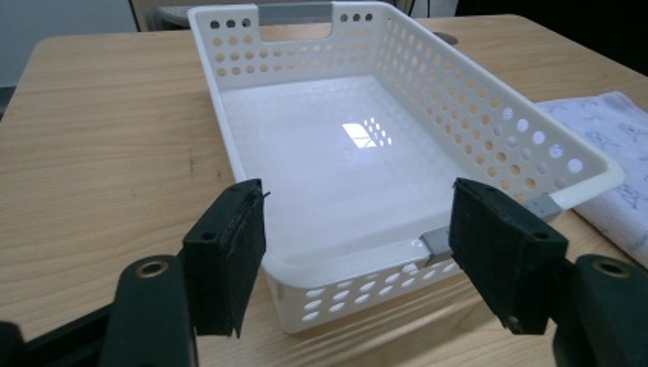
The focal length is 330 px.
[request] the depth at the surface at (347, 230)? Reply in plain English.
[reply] The estimated depth of the surface at (347, 230) from the camera is 0.241 m.
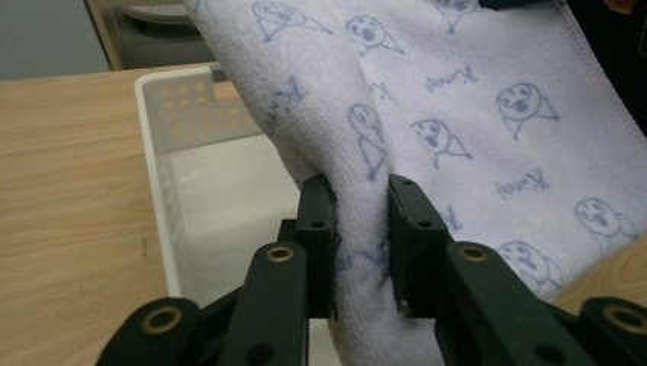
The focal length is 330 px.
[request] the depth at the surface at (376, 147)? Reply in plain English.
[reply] The estimated depth of the surface at (376, 147) from the camera is 0.097 m.
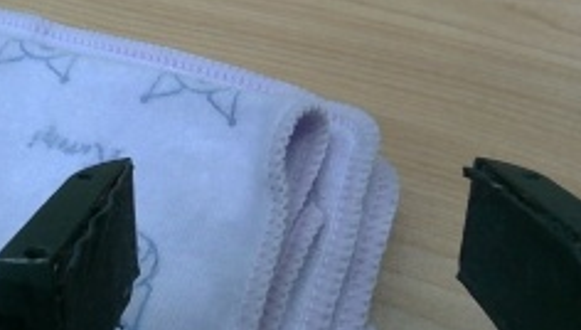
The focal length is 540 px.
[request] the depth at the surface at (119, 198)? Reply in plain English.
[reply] The estimated depth of the surface at (119, 198) from the camera is 0.086 m.
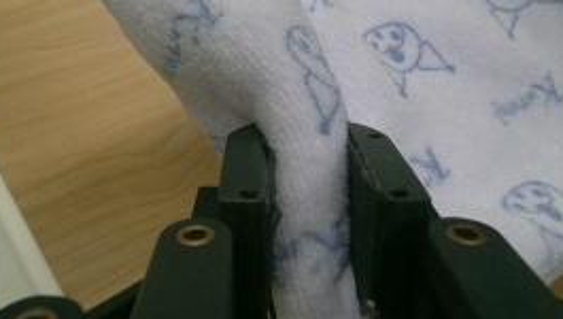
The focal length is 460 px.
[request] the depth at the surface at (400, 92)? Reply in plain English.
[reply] The estimated depth of the surface at (400, 92) from the camera is 0.124 m.
